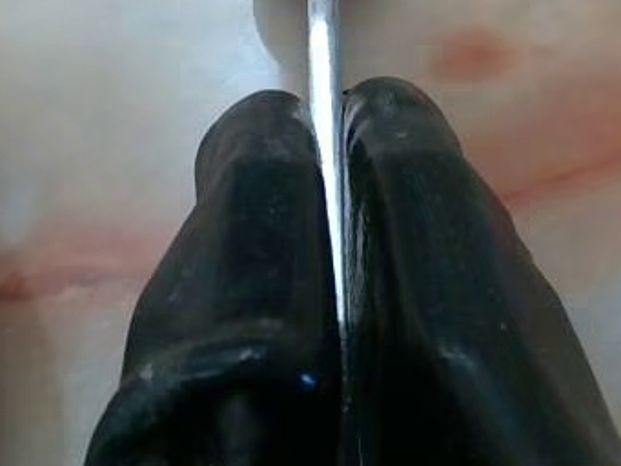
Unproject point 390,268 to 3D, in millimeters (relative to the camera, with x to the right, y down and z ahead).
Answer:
(7, 3, 65)

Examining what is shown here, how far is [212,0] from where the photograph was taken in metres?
0.120

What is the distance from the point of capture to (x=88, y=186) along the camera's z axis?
0.359 feet

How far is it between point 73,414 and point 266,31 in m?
0.066

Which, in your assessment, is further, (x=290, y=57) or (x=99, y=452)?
(x=290, y=57)

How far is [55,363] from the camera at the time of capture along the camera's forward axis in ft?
0.331

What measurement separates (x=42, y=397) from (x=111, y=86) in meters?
0.049

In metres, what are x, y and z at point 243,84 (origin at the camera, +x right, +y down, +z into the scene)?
(-0.011, -0.024, 0.115)

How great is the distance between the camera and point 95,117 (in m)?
0.113

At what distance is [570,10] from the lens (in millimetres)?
122

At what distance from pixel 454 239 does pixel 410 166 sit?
12 mm

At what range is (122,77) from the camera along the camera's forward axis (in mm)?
116

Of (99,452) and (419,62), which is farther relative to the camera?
(419,62)

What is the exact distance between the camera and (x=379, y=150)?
8.0cm

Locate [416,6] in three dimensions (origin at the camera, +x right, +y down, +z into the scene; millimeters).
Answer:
(18, -38, 121)

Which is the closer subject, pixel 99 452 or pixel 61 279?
pixel 99 452

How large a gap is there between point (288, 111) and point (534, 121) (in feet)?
0.142

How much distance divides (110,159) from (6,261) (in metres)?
0.021

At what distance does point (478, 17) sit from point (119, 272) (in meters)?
0.072

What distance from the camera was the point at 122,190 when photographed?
0.359 ft

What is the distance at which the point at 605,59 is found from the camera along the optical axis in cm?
12.0
